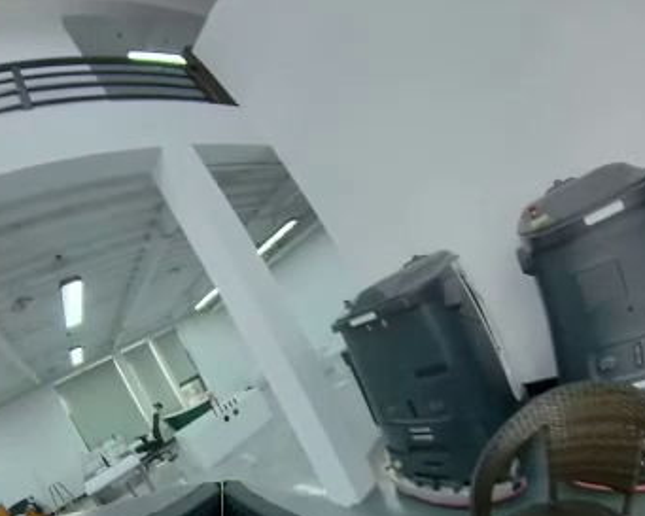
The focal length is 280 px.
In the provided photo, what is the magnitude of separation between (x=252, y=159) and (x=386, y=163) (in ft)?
3.484

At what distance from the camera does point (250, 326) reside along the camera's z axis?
1.501 m

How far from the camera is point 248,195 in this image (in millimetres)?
3501

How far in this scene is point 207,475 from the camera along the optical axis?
9.606 feet

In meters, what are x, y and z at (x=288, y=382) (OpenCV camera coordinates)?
(-0.157, 0.659, 1.442)

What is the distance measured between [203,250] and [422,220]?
1347 mm

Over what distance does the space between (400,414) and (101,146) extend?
2.039 m

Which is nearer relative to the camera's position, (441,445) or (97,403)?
(441,445)

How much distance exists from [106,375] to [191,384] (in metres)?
1.938

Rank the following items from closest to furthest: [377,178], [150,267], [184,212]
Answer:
[184,212] < [377,178] < [150,267]

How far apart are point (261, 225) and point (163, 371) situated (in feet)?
12.577

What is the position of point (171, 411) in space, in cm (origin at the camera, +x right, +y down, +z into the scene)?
(-309.4, 319.9, 487.2)

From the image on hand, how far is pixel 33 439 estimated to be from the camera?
270.5 centimetres

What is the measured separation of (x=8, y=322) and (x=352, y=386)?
4392 millimetres

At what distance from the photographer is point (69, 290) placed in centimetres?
178.6

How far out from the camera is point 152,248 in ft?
9.109

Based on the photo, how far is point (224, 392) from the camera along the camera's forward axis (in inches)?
211.11

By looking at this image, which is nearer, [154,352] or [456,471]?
[456,471]

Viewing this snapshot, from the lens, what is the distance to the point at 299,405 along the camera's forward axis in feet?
4.683

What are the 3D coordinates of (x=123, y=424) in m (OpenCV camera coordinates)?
(-3.952, 3.327, 4.207)

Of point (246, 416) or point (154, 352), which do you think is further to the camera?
point (154, 352)

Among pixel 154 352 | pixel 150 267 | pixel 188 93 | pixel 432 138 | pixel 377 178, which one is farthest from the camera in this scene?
pixel 154 352

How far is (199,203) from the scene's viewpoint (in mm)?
1535
